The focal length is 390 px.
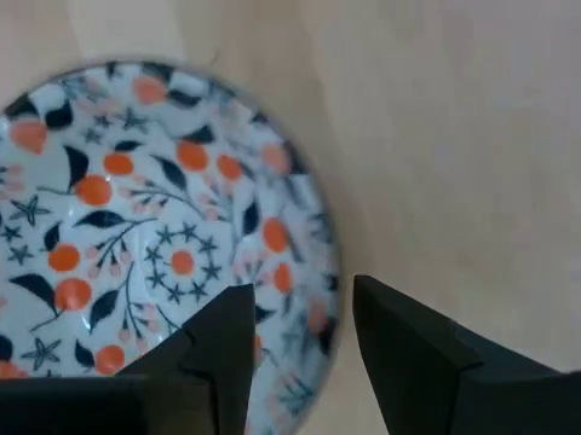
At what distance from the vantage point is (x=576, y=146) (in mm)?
137

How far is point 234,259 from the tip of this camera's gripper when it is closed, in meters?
0.041

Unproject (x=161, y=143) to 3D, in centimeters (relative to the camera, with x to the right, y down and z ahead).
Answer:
(-4.5, -2.6, 13.4)

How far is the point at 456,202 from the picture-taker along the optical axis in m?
0.142

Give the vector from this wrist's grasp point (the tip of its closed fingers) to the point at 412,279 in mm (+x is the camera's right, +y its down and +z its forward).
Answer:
(41, 2, 34)

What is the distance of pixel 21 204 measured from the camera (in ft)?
0.414

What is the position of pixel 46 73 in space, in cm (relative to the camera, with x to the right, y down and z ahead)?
(-10.6, -6.3, 16.3)

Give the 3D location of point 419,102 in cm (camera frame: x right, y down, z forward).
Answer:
(4.6, -4.1, 14.3)

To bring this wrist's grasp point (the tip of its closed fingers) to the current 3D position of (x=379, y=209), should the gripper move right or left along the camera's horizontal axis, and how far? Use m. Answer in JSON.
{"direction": "right", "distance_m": 0.030}

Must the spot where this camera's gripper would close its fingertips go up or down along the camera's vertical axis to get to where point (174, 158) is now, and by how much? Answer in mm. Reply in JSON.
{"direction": "up", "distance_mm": 41}

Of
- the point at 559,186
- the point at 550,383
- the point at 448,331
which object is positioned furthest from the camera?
the point at 559,186

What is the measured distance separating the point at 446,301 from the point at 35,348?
0.144 metres

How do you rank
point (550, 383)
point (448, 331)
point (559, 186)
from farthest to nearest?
point (559, 186)
point (448, 331)
point (550, 383)

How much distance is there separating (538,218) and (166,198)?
0.432 ft

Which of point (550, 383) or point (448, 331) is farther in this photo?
point (448, 331)

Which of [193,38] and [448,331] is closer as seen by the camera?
[448,331]

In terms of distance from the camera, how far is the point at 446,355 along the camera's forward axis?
0.064 metres

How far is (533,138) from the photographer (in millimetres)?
138

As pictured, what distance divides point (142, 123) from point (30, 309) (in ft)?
0.251

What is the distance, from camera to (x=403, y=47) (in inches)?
5.64

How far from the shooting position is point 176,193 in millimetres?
145

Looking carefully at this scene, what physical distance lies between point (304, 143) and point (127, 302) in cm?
9.2

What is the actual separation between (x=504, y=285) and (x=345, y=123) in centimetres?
7.9

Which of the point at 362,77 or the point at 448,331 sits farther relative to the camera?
the point at 362,77

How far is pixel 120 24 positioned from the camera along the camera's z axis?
158 mm

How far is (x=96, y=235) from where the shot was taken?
0.145 metres

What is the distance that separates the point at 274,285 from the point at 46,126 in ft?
0.293
